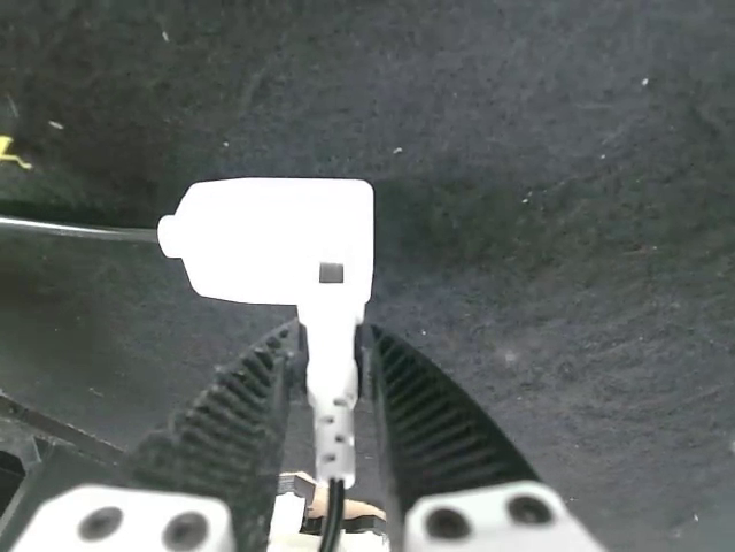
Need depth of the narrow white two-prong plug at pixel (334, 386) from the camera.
approximately 12.2 cm
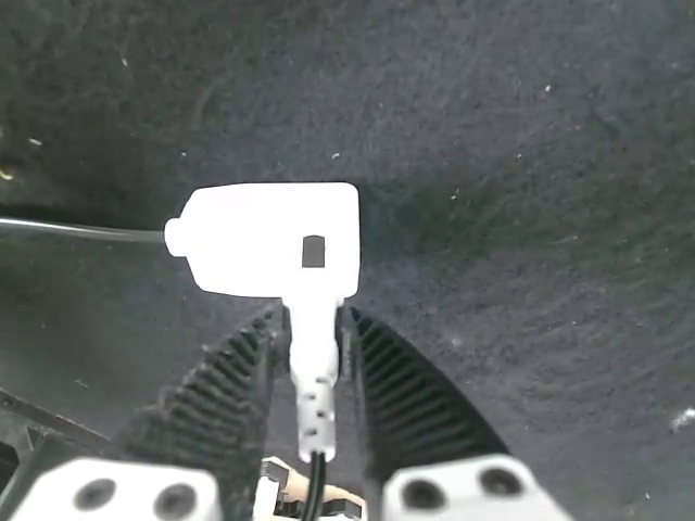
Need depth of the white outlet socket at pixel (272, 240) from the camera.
approximately 13.0 cm
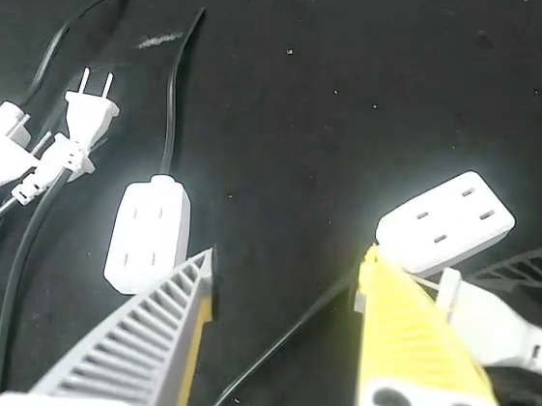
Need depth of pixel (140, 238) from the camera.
approximately 18.6 cm
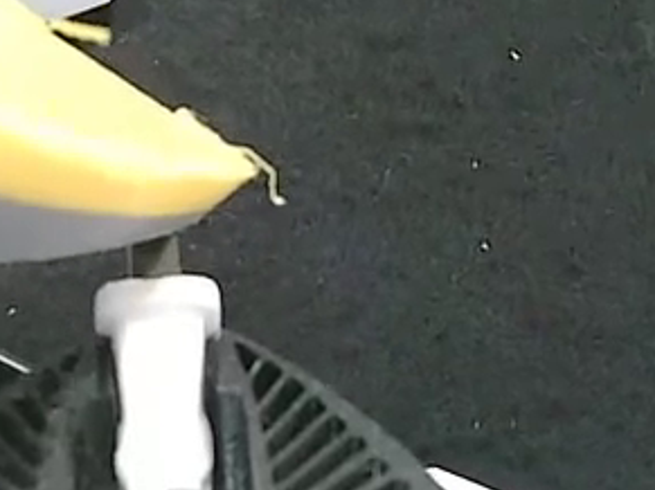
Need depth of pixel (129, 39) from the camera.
approximately 25.2 cm
